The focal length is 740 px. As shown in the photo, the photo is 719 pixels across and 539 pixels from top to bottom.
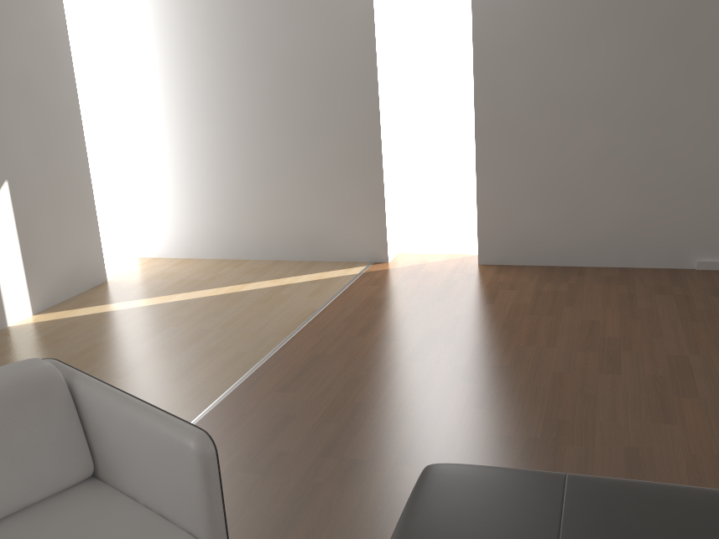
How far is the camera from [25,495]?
2072mm

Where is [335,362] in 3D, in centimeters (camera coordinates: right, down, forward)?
(-13, 49, 393)

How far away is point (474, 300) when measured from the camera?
478 centimetres

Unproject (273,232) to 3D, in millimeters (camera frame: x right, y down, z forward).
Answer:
(-698, -301, 6062)

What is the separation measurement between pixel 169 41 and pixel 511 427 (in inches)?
169

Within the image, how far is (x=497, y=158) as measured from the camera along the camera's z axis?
534cm

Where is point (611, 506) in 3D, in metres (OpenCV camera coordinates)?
(0.66, 0.62, 1.95)

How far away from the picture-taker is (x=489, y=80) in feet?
17.1

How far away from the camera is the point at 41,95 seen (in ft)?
16.8

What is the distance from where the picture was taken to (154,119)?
6.12 m

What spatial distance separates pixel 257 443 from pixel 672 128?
3501mm

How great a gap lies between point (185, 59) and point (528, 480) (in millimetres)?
4780

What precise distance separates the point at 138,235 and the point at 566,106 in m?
3.71

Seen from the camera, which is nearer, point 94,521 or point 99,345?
point 94,521

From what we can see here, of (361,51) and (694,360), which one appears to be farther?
(361,51)

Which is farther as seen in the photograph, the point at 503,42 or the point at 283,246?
the point at 283,246

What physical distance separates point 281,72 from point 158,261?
1.94 m

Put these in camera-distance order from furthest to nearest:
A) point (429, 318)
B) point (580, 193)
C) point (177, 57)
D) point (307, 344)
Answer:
point (177, 57) > point (580, 193) > point (429, 318) > point (307, 344)

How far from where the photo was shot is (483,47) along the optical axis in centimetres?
516

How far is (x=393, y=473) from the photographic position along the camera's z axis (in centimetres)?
284

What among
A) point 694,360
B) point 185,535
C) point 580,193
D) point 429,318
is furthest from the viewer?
point 580,193

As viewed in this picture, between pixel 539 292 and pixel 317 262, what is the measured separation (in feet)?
6.18

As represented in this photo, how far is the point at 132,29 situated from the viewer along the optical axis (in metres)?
5.96
